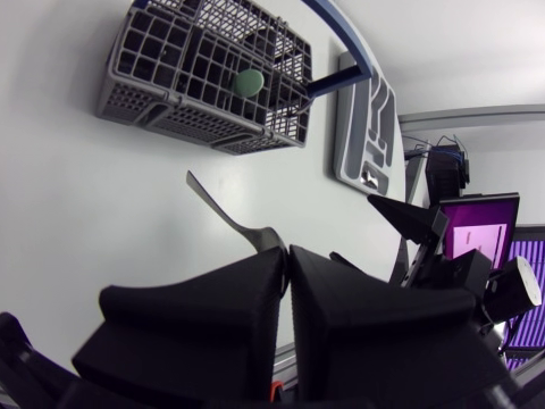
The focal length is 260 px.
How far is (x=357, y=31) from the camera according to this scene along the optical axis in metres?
0.668

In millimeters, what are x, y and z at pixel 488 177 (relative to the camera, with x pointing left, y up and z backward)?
(-1792, 184, -1575)

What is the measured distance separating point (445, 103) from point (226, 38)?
1.313m

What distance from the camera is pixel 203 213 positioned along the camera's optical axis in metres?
0.330

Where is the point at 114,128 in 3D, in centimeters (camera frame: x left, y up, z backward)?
(17.9, 8.0, -24.0)

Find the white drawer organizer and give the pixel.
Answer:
[371,125]

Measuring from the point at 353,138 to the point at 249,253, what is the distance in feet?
1.255

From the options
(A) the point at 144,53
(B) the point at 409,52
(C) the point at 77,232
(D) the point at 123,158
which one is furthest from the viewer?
(B) the point at 409,52

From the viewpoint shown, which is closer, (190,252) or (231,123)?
(231,123)

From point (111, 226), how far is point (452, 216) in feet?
4.538

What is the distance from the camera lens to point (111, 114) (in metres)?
0.214

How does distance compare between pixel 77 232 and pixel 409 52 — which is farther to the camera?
pixel 409 52

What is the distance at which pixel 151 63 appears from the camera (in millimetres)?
155

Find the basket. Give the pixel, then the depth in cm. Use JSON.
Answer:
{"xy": [207, 68], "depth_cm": 18.9}

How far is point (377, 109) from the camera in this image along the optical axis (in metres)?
0.682

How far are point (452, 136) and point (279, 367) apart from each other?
5.326 feet

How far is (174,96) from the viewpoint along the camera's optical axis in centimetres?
17.2

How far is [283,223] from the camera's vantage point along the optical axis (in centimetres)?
43.6

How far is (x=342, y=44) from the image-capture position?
0.588 metres
